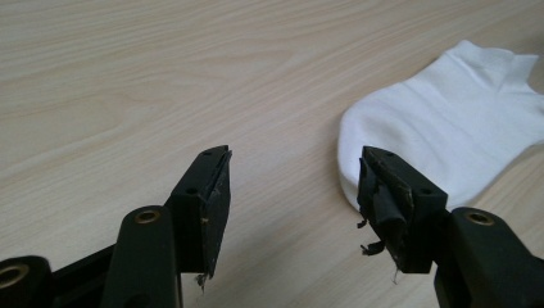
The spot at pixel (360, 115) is 1.5 cm above the table.
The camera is 13.4 cm above the table.
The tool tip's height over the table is 3.5 cm.
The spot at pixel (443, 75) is 1.6 cm above the table.
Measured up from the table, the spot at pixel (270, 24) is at 0.0 cm.
